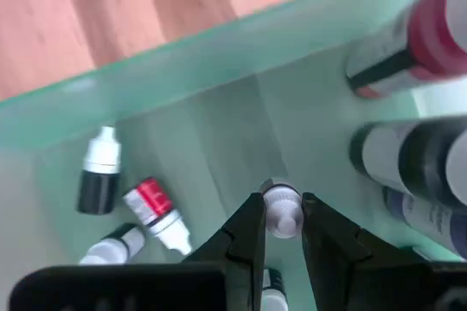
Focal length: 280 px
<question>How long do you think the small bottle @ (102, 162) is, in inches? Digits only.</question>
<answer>1.9</answer>
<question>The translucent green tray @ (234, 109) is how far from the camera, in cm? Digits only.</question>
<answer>16.7</answer>
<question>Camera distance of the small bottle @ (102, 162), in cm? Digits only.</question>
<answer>15.0</answer>
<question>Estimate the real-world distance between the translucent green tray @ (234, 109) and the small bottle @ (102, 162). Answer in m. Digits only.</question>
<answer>0.078</answer>
